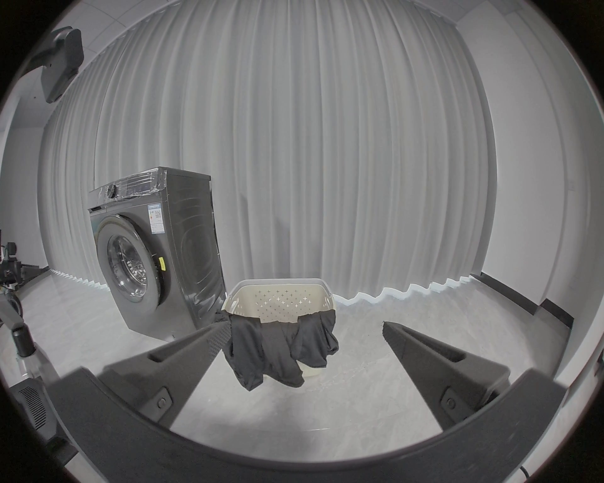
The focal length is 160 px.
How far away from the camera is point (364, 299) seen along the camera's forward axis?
1108mm

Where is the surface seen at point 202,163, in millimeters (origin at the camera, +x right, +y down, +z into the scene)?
(-615, -480, 853)

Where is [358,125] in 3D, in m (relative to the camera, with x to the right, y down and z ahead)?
(0.316, -0.655, 0.784)

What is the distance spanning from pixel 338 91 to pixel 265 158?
1.963 feet

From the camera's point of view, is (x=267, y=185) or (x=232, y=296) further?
(x=267, y=185)

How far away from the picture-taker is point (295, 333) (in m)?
0.46

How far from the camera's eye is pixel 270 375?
468 mm

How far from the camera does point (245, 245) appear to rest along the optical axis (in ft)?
3.34

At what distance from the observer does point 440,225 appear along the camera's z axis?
95.9 cm

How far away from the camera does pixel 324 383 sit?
53.7 centimetres

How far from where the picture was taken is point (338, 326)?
86.4 cm

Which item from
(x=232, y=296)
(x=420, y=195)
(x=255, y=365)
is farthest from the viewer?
(x=420, y=195)

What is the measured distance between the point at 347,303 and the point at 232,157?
1.20 metres

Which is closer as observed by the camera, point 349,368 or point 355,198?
point 349,368

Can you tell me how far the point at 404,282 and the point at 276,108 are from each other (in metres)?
1.42

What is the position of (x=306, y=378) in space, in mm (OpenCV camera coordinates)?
(16, 576, 562)

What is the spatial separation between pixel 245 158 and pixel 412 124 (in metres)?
1.06

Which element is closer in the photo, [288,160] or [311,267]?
[288,160]

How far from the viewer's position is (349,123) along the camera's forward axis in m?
0.79

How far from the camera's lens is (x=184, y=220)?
60.7 centimetres

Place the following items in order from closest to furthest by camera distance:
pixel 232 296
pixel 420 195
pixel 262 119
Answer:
pixel 232 296, pixel 262 119, pixel 420 195

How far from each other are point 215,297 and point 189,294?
264 mm

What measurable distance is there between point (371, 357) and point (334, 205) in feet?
2.67
